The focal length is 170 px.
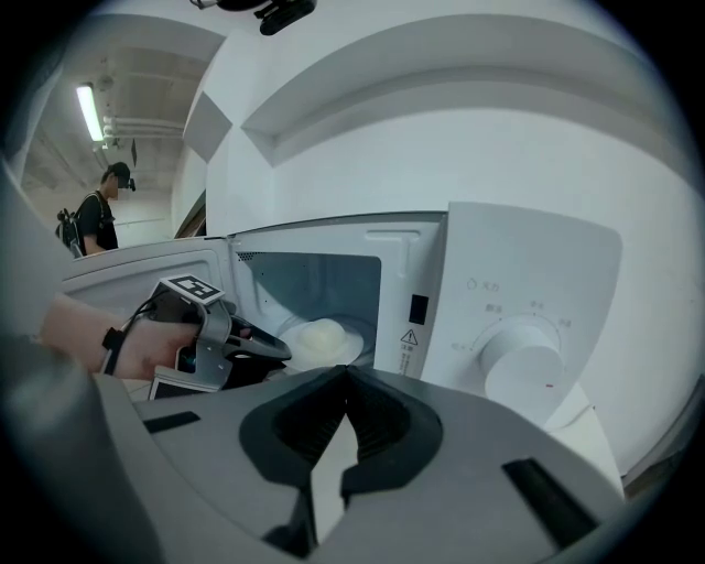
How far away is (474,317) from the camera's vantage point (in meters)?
0.07

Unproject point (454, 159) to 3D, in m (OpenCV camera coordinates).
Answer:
(0.223, -0.269, 0.281)

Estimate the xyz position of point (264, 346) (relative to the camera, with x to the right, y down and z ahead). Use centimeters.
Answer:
(-11.2, 8.3, 19.2)

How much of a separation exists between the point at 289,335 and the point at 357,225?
10.11 inches

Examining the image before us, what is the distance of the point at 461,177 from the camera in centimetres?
28.6

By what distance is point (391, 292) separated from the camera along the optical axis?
0.12m

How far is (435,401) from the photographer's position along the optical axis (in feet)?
0.20

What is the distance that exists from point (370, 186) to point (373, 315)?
1.077ft

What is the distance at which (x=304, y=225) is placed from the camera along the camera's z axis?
15.3 cm

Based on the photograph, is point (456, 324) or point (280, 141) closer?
point (456, 324)

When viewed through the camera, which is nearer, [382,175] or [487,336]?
[487,336]

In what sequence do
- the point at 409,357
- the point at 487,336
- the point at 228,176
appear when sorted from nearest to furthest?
the point at 487,336 → the point at 409,357 → the point at 228,176

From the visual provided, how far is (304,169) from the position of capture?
1.628ft

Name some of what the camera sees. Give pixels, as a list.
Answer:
- round white dial [520,357]
- standing person [98,215]

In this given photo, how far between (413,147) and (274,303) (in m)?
0.50

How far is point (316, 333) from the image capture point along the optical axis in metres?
0.27

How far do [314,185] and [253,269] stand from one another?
0.35m

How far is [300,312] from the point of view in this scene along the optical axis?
1.351 ft
